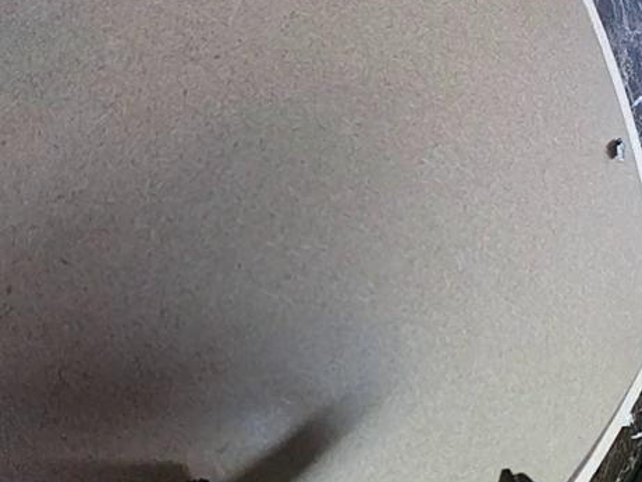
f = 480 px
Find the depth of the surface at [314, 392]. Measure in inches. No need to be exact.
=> 5 in
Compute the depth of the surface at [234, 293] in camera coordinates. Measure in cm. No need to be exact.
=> 11 cm
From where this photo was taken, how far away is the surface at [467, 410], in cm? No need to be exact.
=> 15 cm
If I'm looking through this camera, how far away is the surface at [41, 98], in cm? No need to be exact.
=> 8 cm
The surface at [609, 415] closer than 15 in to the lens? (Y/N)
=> Y
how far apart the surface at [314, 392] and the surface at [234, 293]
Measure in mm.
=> 33 mm
